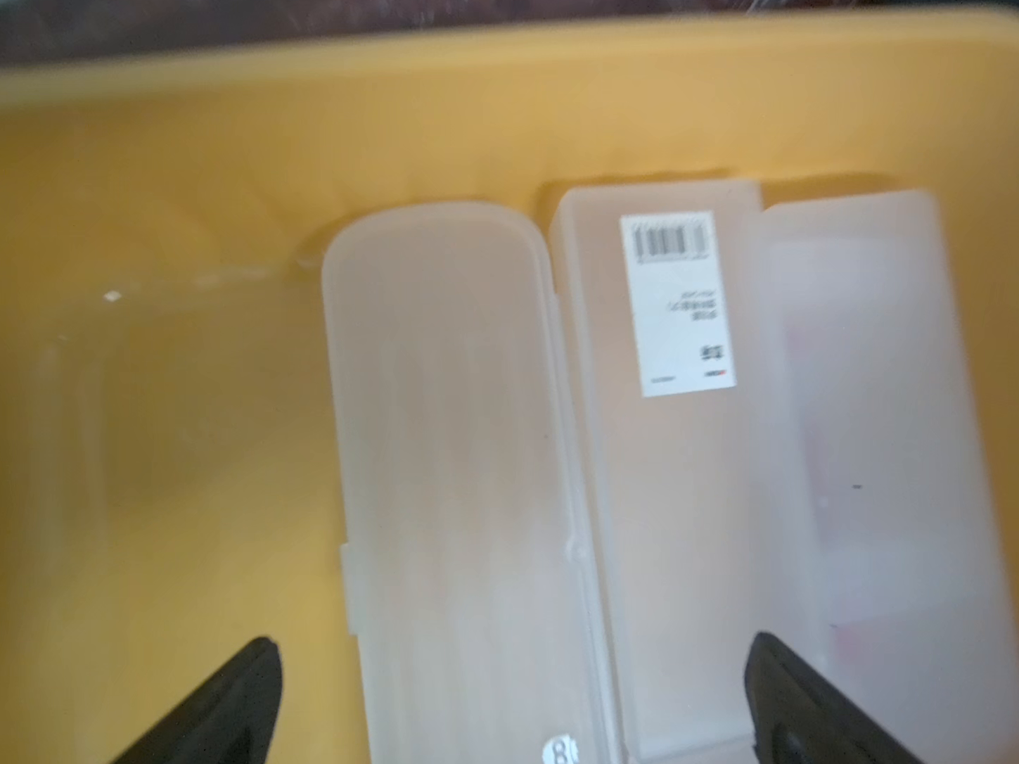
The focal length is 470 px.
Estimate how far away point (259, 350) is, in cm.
16.2
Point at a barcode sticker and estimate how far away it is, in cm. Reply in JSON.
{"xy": [683, 343], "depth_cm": 15.5}
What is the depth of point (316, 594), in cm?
16.0
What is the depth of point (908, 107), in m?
0.146
